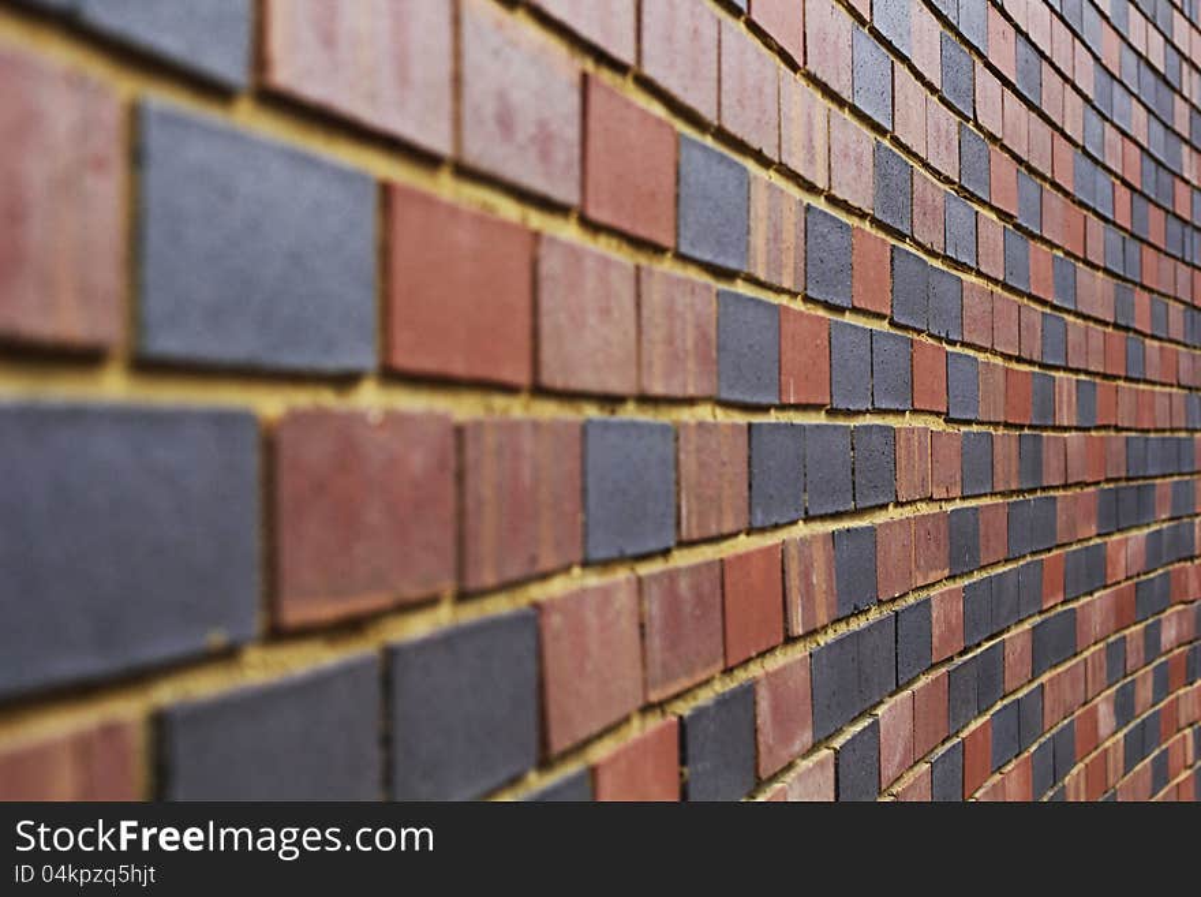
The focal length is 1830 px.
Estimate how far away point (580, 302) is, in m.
0.69
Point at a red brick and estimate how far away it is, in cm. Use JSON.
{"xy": [360, 514], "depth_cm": 57.4}
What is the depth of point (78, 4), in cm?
48.2
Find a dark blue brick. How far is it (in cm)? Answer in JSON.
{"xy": [250, 251], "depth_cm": 52.9}
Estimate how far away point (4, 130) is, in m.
0.47
